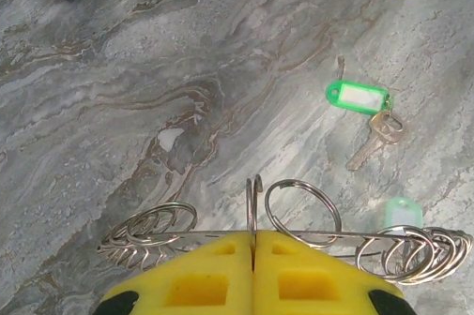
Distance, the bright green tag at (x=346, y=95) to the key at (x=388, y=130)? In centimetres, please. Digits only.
4.1
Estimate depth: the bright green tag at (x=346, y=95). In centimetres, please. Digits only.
28.1
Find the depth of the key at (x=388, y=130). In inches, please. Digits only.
10.4
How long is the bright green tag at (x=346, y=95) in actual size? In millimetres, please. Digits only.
47
